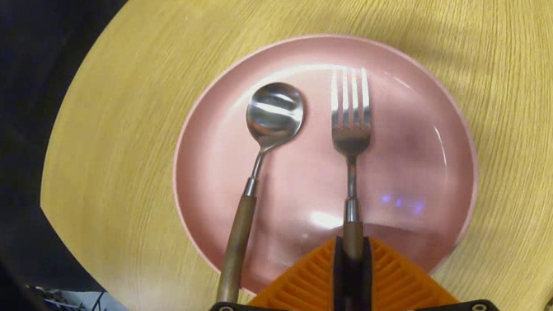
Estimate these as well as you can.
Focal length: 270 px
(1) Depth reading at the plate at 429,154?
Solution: 16.2 cm
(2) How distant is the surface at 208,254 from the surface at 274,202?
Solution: 6.8 cm
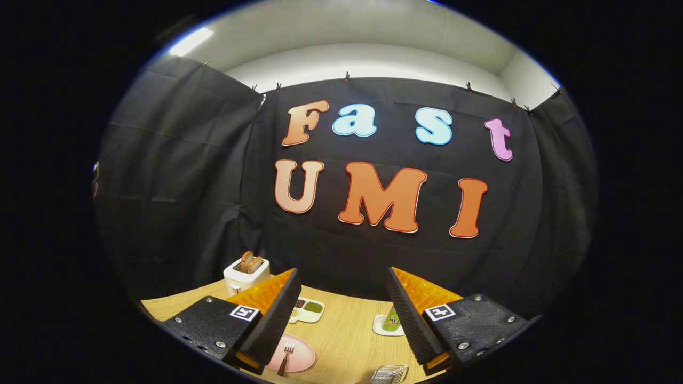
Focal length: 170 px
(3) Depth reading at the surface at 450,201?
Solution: 75.2 cm
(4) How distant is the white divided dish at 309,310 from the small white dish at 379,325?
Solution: 28.1 cm
